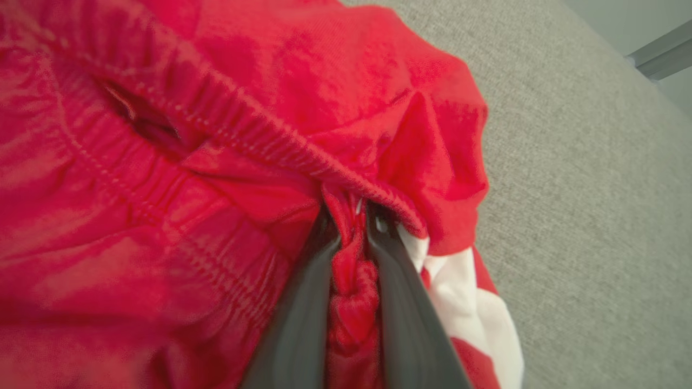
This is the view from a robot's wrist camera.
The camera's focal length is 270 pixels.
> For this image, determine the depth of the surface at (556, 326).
7.1 cm.
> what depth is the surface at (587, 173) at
8.3 cm.
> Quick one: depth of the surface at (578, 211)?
7.9 cm.
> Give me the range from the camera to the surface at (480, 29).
8.4 cm.
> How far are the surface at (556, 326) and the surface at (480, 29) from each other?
9.2 cm.
